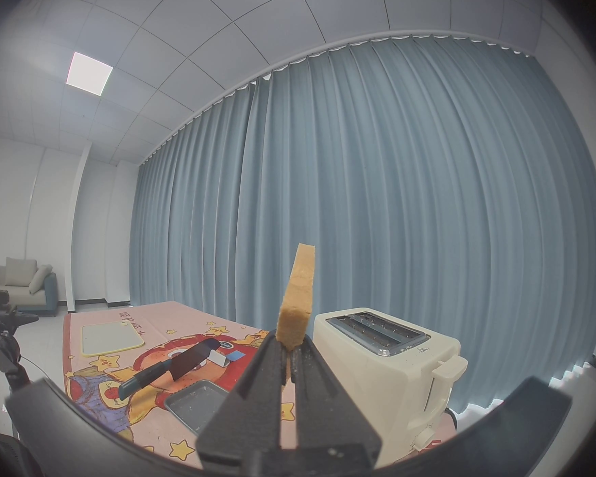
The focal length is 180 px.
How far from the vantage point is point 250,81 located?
4.762 feet

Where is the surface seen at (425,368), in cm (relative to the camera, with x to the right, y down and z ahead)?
(13.3, 13.3, 13.2)

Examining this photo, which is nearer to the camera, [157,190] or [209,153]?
[209,153]

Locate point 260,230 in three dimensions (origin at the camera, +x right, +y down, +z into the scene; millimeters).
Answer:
(-255, -53, 1200)

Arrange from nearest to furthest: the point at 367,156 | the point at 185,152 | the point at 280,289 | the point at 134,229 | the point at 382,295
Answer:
1. the point at 382,295
2. the point at 367,156
3. the point at 280,289
4. the point at 185,152
5. the point at 134,229

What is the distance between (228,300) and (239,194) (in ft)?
2.71

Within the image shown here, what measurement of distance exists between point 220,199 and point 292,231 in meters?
0.75

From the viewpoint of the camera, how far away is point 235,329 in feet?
1.89

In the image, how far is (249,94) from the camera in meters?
1.42

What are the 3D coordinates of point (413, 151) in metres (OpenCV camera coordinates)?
(0.666, -0.499, 0.848)

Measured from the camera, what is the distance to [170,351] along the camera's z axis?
1.192ft

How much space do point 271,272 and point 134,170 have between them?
3.74 metres

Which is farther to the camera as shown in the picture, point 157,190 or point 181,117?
point 157,190

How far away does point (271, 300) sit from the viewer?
115.1 cm

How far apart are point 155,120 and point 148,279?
227.7cm

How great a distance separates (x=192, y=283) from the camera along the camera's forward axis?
1.53 metres

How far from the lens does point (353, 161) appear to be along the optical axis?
99.5cm

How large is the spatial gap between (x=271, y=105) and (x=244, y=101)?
41.4cm

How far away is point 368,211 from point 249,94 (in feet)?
5.34

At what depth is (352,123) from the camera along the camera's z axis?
1017mm

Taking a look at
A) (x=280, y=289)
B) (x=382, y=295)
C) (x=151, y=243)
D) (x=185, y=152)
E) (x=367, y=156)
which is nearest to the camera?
(x=382, y=295)

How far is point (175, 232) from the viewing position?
1718mm

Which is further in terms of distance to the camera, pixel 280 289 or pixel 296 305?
pixel 280 289
